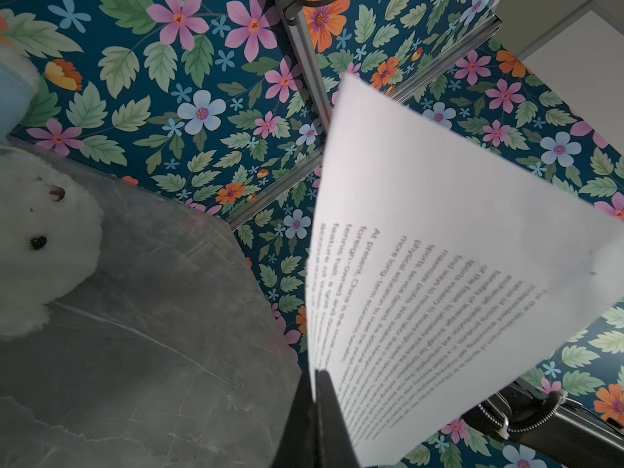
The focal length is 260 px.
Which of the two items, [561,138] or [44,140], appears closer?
[44,140]

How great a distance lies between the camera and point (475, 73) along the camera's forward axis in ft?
2.526

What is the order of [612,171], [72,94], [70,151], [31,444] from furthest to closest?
[612,171] → [70,151] → [72,94] → [31,444]

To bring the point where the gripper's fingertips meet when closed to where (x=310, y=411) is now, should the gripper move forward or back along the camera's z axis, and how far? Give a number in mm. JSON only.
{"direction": "back", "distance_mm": 22}

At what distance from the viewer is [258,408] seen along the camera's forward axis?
0.458m

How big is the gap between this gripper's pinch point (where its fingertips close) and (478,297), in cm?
7.5

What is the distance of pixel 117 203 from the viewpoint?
435 mm

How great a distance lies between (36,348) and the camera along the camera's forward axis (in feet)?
0.798

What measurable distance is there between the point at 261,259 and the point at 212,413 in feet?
1.555

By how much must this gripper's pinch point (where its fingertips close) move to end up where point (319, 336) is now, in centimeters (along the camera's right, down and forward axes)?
(0.0, -1.4, 0.5)

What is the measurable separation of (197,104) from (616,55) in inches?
46.25

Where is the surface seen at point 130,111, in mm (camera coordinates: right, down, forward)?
(-282, -180, 419)

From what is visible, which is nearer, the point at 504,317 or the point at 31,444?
the point at 504,317

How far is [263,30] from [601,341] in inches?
36.96

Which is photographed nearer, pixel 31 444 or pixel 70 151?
pixel 31 444

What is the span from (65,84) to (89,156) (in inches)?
4.55

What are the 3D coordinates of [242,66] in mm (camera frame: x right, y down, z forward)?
(-120, -272, 461)

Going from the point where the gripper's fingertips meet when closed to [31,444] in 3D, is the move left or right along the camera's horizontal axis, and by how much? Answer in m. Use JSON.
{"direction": "left", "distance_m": 0.219}

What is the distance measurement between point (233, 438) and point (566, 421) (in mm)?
407

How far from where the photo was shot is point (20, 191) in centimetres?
20.3

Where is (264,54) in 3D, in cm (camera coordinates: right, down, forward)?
(-8.3, -29.5, 46.4)

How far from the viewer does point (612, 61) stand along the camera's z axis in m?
0.750

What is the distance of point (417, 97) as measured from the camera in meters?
0.799

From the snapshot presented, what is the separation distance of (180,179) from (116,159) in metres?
0.130

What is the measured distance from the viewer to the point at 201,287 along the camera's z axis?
51.0 cm

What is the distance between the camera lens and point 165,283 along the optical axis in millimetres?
435

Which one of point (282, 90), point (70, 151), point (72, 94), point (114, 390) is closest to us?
point (114, 390)
